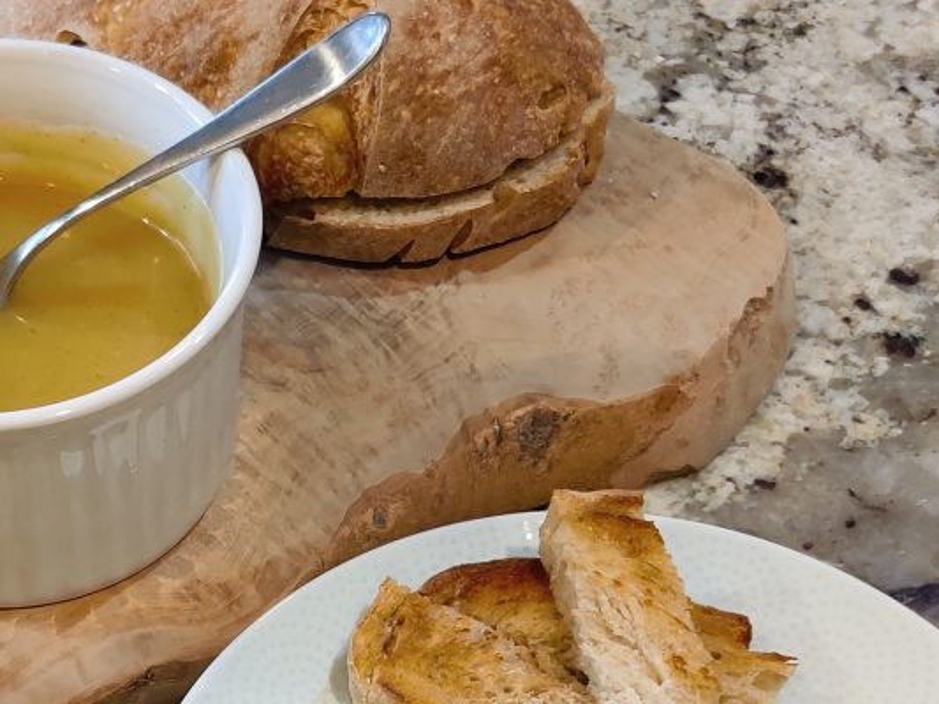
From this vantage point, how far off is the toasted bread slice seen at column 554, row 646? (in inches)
20.9 in.

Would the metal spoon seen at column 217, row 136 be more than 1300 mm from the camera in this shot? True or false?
false

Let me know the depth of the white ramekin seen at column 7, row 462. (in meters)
I'd say 0.489 m.

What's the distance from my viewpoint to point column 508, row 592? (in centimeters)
53.7 cm.

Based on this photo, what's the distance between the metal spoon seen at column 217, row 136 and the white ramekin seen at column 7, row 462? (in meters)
My estimate is 0.096 m.

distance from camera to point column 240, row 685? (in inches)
20.7 in.

